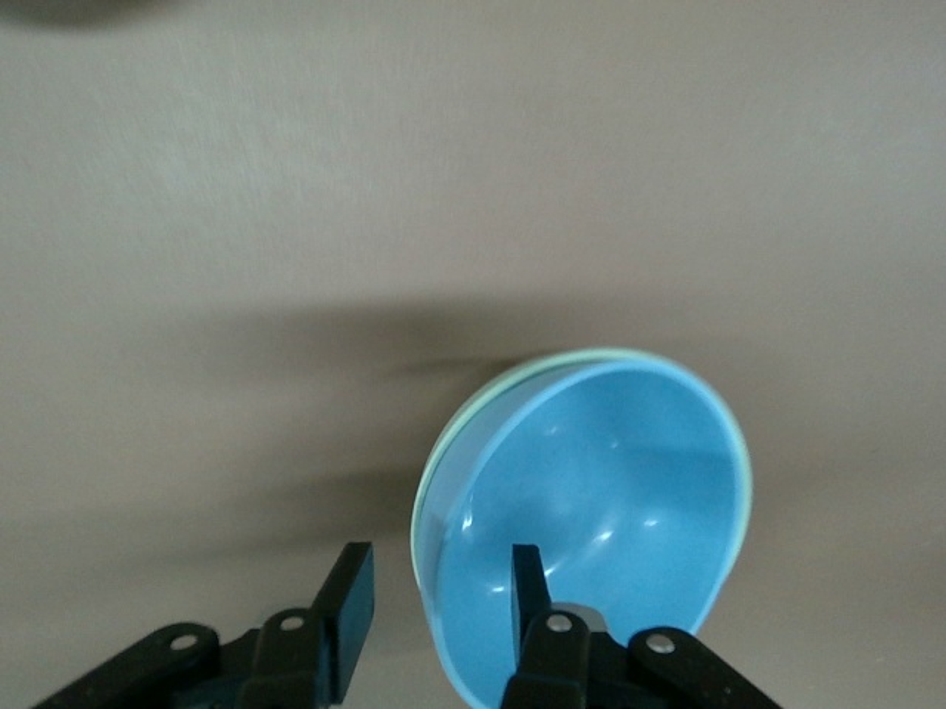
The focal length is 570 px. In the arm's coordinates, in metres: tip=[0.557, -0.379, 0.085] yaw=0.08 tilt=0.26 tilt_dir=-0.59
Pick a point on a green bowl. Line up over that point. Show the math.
Green bowl: pixel (433, 495)
Going straight down, the gripper lands at: (435, 550)
Offset right in the picture: about 0.003 m
Offset up in the picture: about 0.009 m
Picture right, in the arm's axes = (cos(yaw), sin(yaw)) = (cos(0.08), sin(0.08)) = (0.997, 0.080)
Picture up, in the arm's axes = (-sin(yaw), cos(yaw)) = (-0.080, 0.997)
Move = offset right * picture right + offset up * picture up = 0.003 * (0.997, 0.080) + 0.009 * (-0.080, 0.997) = (0.002, 0.009) m
Goal = tip + move = (0.557, -0.379) + (0.002, 0.009) = (0.559, -0.370) m
Length of the move = sqrt(0.002^2 + 0.009^2) = 0.009 m
Lined up before moving (within 0.02 m)? 0.009 < 0.02, so yes
